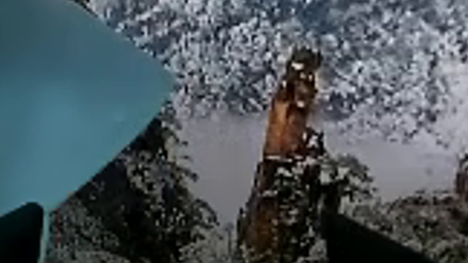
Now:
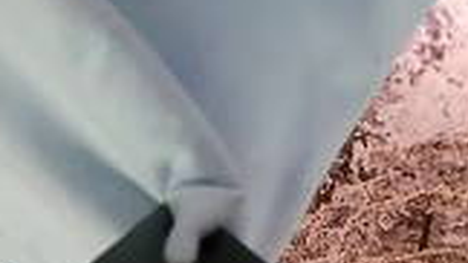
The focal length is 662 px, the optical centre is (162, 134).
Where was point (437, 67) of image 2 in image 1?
[429, 132]
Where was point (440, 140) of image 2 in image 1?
[420, 197]
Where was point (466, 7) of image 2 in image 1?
[462, 81]
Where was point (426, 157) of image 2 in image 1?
[405, 213]
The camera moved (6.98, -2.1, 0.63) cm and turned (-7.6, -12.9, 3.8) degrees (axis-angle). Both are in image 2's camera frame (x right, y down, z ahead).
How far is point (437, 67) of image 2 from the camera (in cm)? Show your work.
In image 1: (429, 132)
Lens distortion: small
With the camera's turn undone = (429, 132) rotated by (7.6, 12.9, -3.8) degrees = (624, 11)
Shift in x = 624 - 437 = 187 px
Pixels from centre = 624 - 162 = 462 px
Depth = (focal length * move right - pixels from centre * move ahead) / shift = (662 * 6.98 - 462 * 0.63) / 187 = (4620.76 - 291.06) / 187 = 4329.7 / 187 = 23.2 cm
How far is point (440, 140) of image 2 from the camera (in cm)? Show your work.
In image 1: (420, 197)
Lens distortion: small
With the camera's turn undone = (420, 197) rotated by (7.6, 12.9, -3.8) degrees = (612, 86)
Shift in x = 612 - 440 = 172 px
Pixels from centre = 612 - 162 = 450 px
Depth = (focal length * move right - pixels from centre * move ahead) / shift = (662 * 6.98 - 450 * 0.63) / 172 = (4620.76 - 283.5) / 172 = 4337.26 / 172 = 25.2 cm
